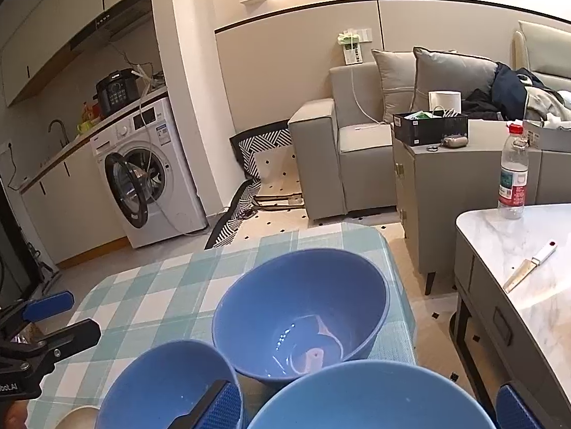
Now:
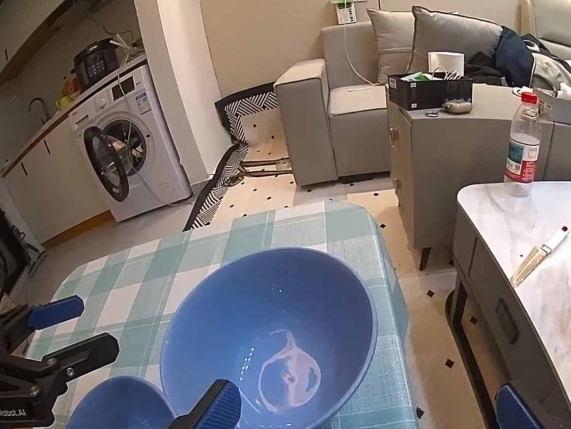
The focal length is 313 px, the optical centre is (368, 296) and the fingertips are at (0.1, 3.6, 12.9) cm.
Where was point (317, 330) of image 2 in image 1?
[339, 317]
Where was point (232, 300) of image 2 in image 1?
[265, 295]
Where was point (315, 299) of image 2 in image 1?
[339, 289]
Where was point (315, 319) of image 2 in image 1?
[337, 308]
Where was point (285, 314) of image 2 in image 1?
[312, 307]
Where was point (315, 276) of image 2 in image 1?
[340, 272]
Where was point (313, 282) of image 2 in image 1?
[337, 277]
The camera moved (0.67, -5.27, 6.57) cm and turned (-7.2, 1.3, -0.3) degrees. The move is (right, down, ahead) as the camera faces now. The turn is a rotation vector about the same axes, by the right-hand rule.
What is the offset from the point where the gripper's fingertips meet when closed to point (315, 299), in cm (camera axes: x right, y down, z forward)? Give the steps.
Match in image 1: (339, 289)
Lens distortion: small
Without the rotation = (339, 289) rotated by (7.2, -1.3, 0.3) degrees = (332, 249)
Shift in y = 249 − 299 = -50 px
Pixels from centre = 249 − 296 = -47 px
Depth = (focal length × move down − pixels from centre × move ahead) ÷ shift = (313 × (-5.27) − (-47) × 6.57) ÷ (-50) = (-1649.51 − (-308.79)) ÷ (-50) = -1340.72 ÷ (-50) = 26.8 cm
Right of the camera = (x − centre x) × depth ÷ focal length = (315 − 368) × 26.8 ÷ 313 = -4.5 cm
Down from the camera = (y − centre y) × depth ÷ focal length = (299 − 296) × 26.8 ÷ 313 = 0.3 cm
Offset = (right, down, depth) − fingertips = (-4.5, 0.3, 26.8) − (0.1, 3.6, 12.9) = (-4.6, -3.3, 13.9) cm
Would closing now pinch that exact spot? no
